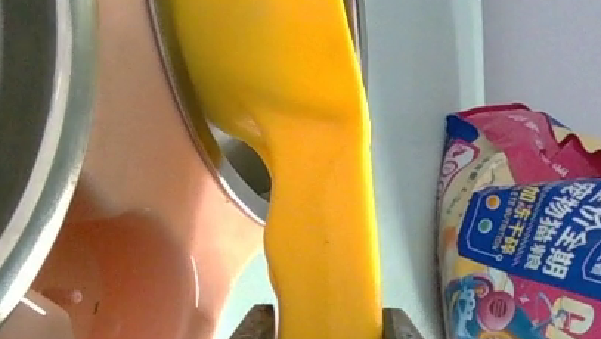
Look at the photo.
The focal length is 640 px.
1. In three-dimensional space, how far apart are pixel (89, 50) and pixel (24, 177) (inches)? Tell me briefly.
Straight-line distance, pixel (89, 50) to pixel (24, 177): 1.0 in.
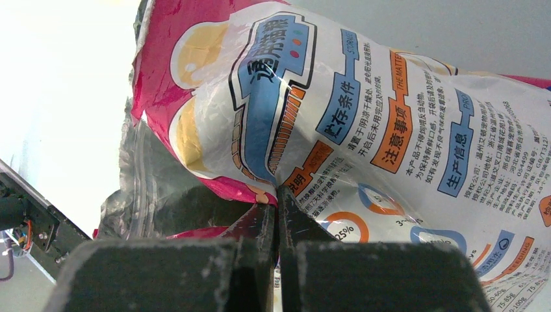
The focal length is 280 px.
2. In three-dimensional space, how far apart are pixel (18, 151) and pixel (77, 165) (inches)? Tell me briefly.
Straight-line distance, pixel (18, 151) to pixel (77, 165): 7.0 in.
